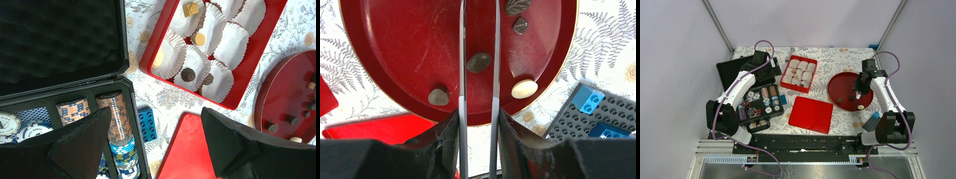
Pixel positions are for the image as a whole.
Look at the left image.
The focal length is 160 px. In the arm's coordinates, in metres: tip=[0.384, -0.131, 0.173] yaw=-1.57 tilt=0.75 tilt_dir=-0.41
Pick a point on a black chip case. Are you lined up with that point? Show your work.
Black chip case: pixel (56, 37)
Where the gripper would land if lowered straight down: (133, 90)
Gap right in the image ≈ -0.091 m
Gap up in the image ≈ 0.072 m
Image right, in the arm's axes = (cos(yaw), sin(yaw)) = (cos(-1.57), sin(-1.57)) = (0.001, -1.000)
Image up, in the arm's axes = (-sin(yaw), cos(yaw)) = (1.000, 0.001)
Move = gap right × image right + gap up × image up = -0.091 × (0.001, -1.000) + 0.072 × (1.000, 0.001) = (0.072, 0.091) m
Target = tip + move = (0.384, -0.131) + (0.072, 0.091) = (0.456, -0.040) m
Length of the move = √(0.072² + 0.091²) = 0.116 m
Lined up (within 0.02 m)? 0.116 ≥ 0.02, so no
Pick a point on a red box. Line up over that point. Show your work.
Red box: pixel (246, 82)
Where the gripper would land if lowered straight down: (133, 90)
Gap right in the image ≈ 0.224 m
Gap up in the image ≈ 0.004 m
Image right, in the arm's axes = (cos(yaw), sin(yaw)) = (cos(-1.57), sin(-1.57)) = (0.001, -1.000)
Image up, in the arm's axes = (-sin(yaw), cos(yaw)) = (1.000, 0.001)
Move = gap right × image right + gap up × image up = 0.224 × (0.001, -1.000) + 0.004 × (1.000, 0.001) = (0.004, -0.224) m
Target = tip + move = (0.384, -0.131) + (0.004, -0.224) = (0.388, -0.355) m
Length of the move = √(0.004² + (-0.224)²) = 0.224 m
Lined up already (within 0.02 m)? 0.224 ≥ 0.02, so no
